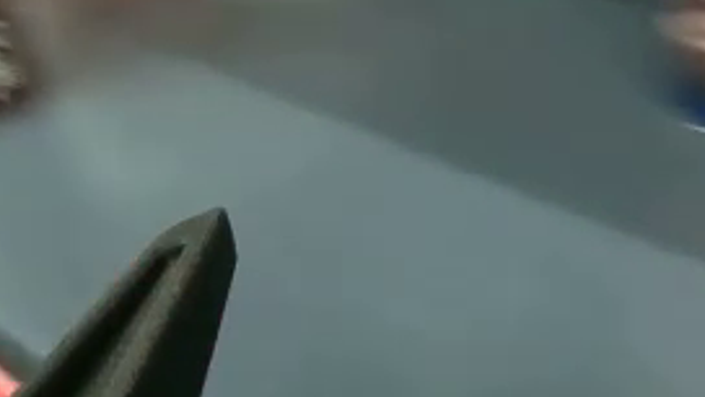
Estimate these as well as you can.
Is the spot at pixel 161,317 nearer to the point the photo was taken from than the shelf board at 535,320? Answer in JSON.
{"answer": true}
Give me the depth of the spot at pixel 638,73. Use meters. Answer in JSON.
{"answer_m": 0.325}
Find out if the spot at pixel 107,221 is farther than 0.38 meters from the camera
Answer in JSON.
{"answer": false}
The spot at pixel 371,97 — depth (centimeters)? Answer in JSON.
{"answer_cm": 33.5}
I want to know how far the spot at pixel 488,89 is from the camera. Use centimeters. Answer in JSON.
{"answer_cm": 33.0}
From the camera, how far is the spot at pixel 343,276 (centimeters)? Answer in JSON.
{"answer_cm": 25.6}
